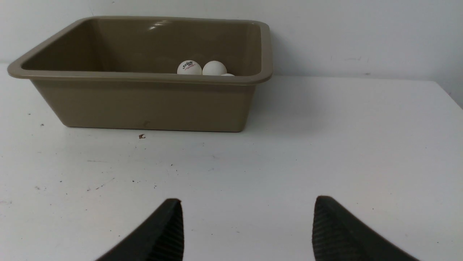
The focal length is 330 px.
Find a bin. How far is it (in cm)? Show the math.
Location: (144, 105)
Edges: (7, 68), (271, 77)
Span in the image = sqrt((271 - 7)^2 + (77 - 68)^2) = 264 px
Physical span ≈ 29.7 cm
Distance from the camera = focal length * physical span / span in the image = 330 * 29.7 / 264 = 37.1 cm
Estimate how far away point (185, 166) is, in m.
0.377
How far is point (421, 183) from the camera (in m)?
0.357
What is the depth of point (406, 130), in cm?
44.4
